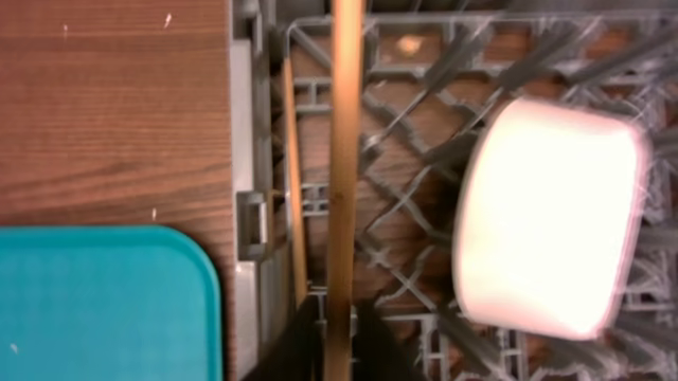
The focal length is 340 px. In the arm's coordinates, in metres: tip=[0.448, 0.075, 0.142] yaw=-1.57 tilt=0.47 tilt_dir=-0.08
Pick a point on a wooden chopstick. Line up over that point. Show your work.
Wooden chopstick: pixel (343, 159)
Spot straight below the gripper: (335, 315)
Error right in the picture: about 0.002 m
Error up in the picture: about 0.042 m
Picture right, in the arm's axes = (cos(yaw), sin(yaw)) = (cos(-1.57), sin(-1.57)) = (0.001, -1.000)
Picture up, in the arm's axes = (-sin(yaw), cos(yaw)) = (1.000, 0.001)
Move = error right * picture right + error up * picture up = 0.002 * (0.001, -1.000) + 0.042 * (1.000, 0.001) = (0.042, -0.002) m
New position = tip + move = (0.448, 0.075) + (0.042, -0.002) = (0.490, 0.073) m
Distance to move = sqrt(0.042^2 + (-0.002)^2) = 0.042 m
Lined up already (within 0.02 m)? 0.042 >= 0.02, so no
